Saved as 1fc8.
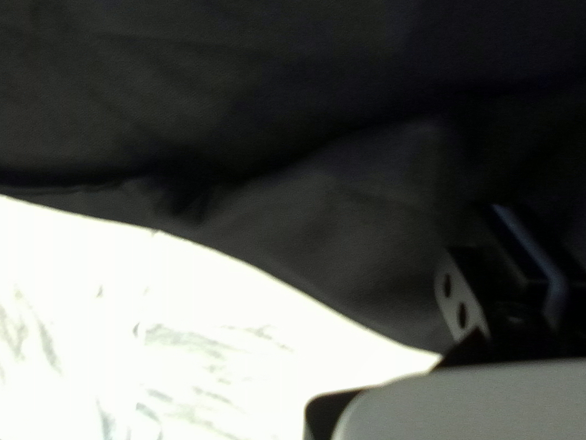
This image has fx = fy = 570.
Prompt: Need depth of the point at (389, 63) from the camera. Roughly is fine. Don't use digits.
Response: Twenty centimetres.

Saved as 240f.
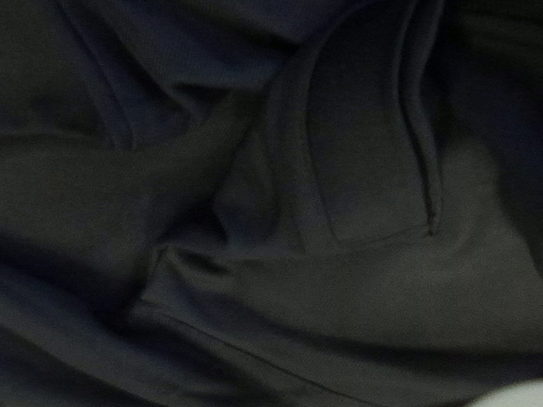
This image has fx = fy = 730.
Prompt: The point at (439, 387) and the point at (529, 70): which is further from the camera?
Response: The point at (439, 387).

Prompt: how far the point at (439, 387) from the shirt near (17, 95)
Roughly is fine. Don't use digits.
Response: Sixteen centimetres.

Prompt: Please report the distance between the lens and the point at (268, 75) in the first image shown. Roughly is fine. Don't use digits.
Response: Twenty-one centimetres.

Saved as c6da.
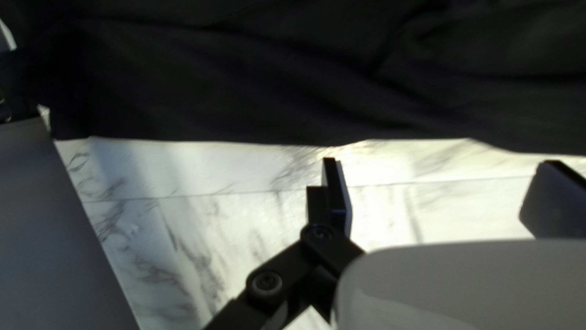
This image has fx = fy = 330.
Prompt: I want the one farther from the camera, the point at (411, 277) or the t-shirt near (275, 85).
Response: The t-shirt near (275, 85).

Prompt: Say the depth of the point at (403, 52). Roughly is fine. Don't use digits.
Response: Twenty-two centimetres.

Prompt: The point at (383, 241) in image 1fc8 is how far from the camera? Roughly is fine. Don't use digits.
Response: Twenty centimetres.

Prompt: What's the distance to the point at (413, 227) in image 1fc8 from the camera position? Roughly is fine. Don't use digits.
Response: Twenty centimetres.

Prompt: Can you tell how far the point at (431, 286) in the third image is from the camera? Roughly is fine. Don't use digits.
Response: Seven centimetres.

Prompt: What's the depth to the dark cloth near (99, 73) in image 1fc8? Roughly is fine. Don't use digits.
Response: Twenty-four centimetres.

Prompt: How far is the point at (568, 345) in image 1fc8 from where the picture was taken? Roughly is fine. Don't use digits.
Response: Thirteen centimetres.

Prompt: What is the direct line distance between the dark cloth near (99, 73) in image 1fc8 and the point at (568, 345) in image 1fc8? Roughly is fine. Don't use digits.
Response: Twenty centimetres.

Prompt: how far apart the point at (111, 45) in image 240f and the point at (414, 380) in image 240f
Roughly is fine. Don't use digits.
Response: Fourteen centimetres.

